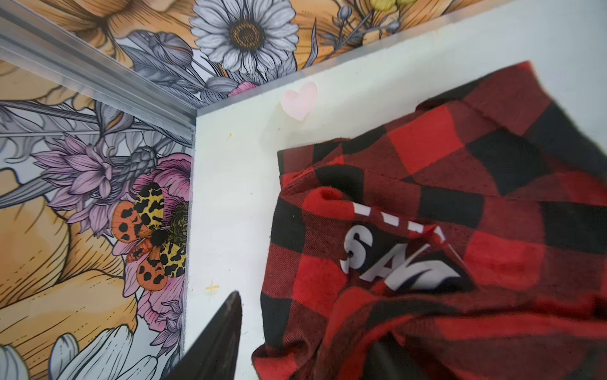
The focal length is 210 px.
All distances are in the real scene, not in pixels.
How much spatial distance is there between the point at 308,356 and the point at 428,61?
10.77 inches

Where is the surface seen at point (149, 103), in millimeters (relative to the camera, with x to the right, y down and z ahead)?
(-223, -114, 324)

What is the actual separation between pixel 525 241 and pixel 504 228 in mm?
13

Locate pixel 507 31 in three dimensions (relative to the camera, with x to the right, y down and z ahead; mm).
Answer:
(195, -130, 196)

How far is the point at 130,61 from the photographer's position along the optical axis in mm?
286

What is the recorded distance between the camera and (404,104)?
0.223 m

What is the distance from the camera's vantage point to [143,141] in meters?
0.336

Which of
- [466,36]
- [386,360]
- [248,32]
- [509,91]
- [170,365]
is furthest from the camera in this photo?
[170,365]

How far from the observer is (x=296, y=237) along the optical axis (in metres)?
0.160

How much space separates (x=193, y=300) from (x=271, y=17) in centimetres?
35.1

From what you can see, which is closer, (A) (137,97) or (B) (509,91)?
(B) (509,91)

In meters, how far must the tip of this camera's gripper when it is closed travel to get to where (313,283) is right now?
0.063

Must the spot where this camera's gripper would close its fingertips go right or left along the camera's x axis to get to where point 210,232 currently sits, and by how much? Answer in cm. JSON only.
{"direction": "left", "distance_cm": 12.1}

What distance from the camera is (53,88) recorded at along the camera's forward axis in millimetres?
248

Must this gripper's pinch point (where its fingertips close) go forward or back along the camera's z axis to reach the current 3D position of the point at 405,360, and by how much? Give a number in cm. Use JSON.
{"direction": "back", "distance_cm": 3.3}

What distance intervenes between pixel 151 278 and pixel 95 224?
0.348 ft

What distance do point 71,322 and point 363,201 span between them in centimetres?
33.8

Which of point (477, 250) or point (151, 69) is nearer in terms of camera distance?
point (477, 250)

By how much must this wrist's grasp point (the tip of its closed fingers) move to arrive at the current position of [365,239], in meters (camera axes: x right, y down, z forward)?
(0.047, -0.016, 0.050)

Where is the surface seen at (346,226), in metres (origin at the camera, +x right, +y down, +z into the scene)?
(0.034, 0.027, 0.145)

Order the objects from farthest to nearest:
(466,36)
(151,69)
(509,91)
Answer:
1. (151,69)
2. (466,36)
3. (509,91)

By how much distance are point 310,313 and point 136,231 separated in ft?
0.952

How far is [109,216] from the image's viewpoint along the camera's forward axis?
0.282 m

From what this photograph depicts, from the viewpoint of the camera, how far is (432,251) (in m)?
0.122

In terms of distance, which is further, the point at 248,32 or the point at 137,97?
the point at 137,97

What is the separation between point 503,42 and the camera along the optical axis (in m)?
0.196

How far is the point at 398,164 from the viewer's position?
150mm
